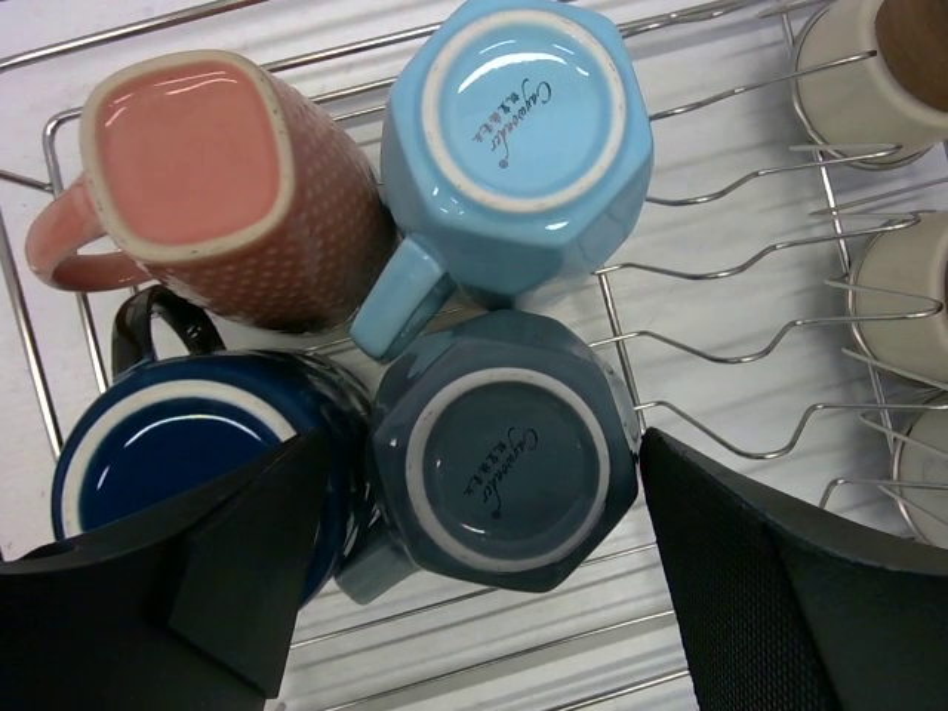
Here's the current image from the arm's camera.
Query: How far forward must the end effector still travel before its fingertips draw even with the dark blue cup at x=179, y=421 in cm?
Result: ~0.8 centimeters
Query: Along the gripper's pointing direction, would the light blue mug at x=519, y=151 lie beyond a 2.2 centimeters advance?
Result: Yep
Query: tool tip to the grey-blue mug at x=501, y=458, distance please
Use cm.
Result: ~1.5 centimeters
Query: Does the TCP fall short of the salmon-pink mug at x=228, y=191 after 7.4 centimeters along its heading?
Result: Nope
Query: To get my fingers lined up with the salmon-pink mug at x=228, y=191, which way and how far do I move sideways in cm?
Result: Left 6.1 centimeters
Query: How far off are the gripper fingertips from the dish rack at x=498, y=673 in cm?
Result: ~17.9 centimeters
Query: Work out how far left or right the dark blue cup at x=179, y=421 is from the claw. Use cm.
Result: Left 8.2 centimeters
